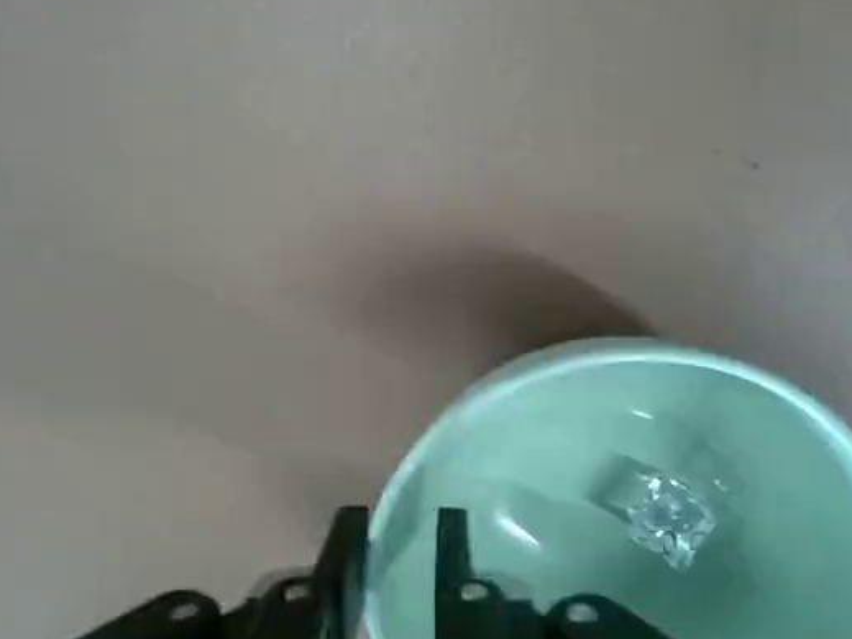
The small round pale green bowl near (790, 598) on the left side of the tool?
No
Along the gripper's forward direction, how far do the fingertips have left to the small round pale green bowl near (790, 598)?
Approx. 0.9 cm
